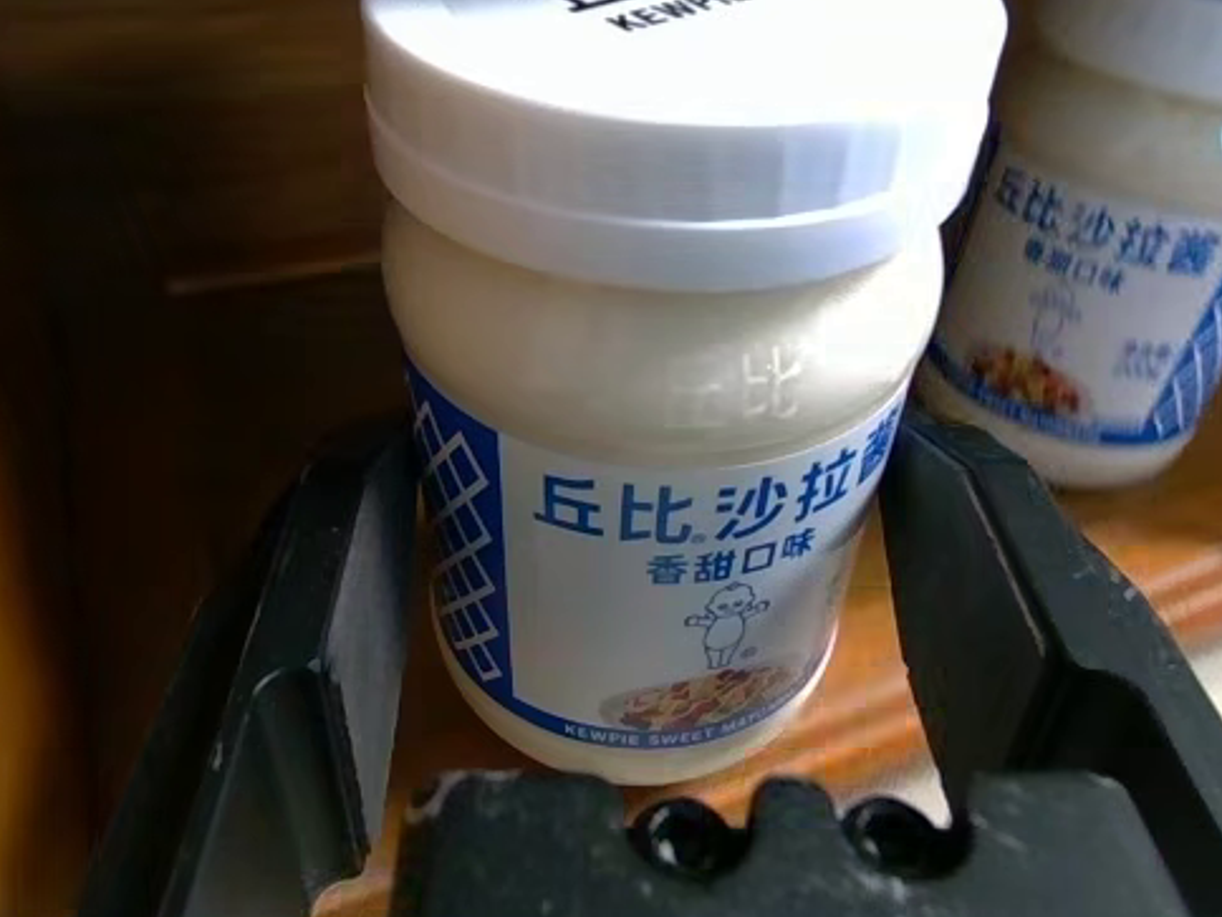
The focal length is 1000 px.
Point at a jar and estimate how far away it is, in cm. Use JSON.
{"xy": [675, 119], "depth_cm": 6.3}
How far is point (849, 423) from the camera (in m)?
0.084
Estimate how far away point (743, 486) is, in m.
0.084
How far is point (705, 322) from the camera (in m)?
0.074
